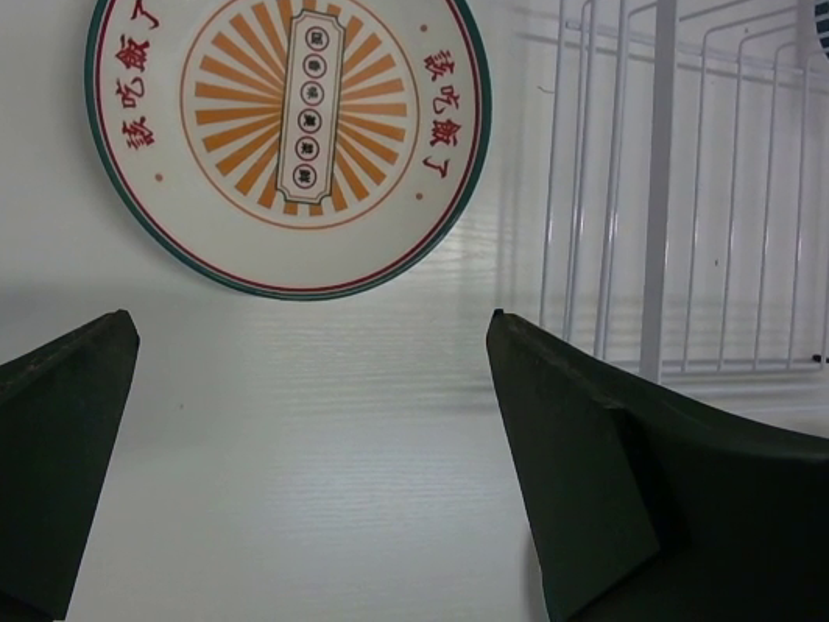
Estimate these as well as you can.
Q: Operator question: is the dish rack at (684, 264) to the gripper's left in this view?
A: Nope
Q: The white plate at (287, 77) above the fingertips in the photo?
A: Yep
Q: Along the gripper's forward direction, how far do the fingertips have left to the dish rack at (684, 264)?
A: 16.3 centimeters
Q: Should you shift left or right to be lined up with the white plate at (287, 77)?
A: Left
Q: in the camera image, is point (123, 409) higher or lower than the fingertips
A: Lower
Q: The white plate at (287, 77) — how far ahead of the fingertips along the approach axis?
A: 18.1 centimeters
